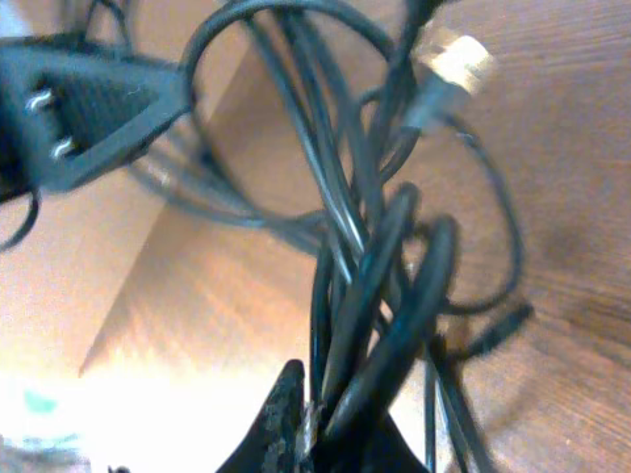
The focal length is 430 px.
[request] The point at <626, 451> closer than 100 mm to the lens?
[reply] No
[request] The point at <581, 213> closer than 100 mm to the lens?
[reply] No
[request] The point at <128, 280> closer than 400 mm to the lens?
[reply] No
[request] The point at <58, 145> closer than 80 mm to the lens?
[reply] No
